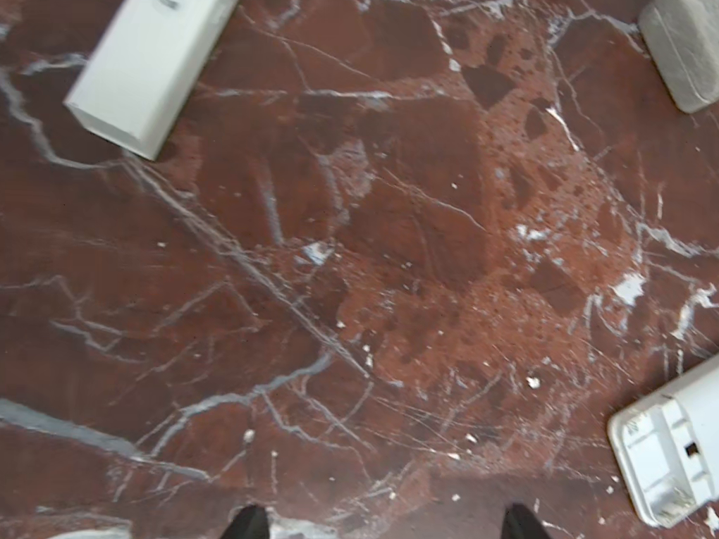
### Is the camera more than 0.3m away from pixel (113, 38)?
No

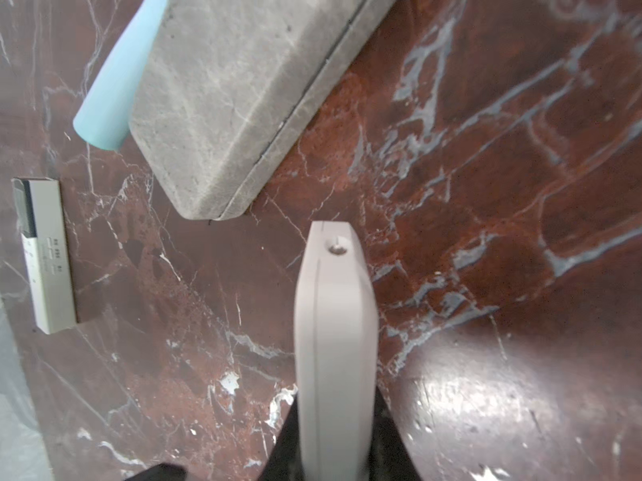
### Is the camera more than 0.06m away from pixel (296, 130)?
Yes

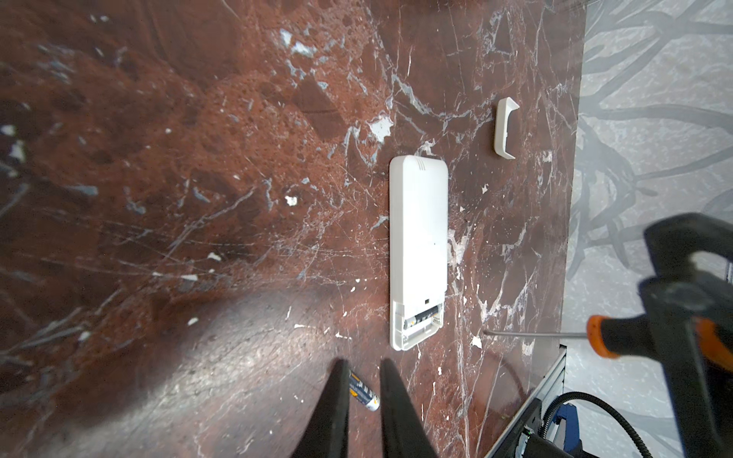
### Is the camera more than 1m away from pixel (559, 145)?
No

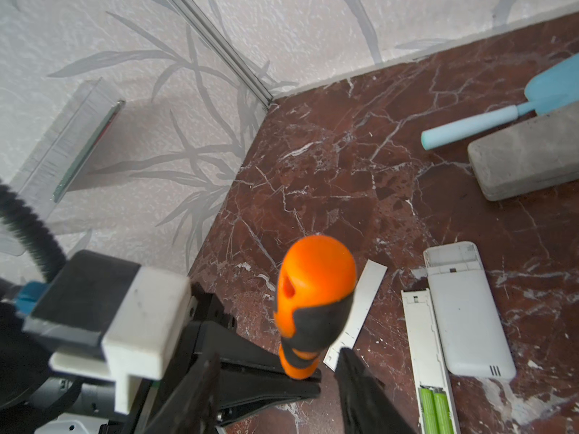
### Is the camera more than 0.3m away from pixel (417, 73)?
Yes

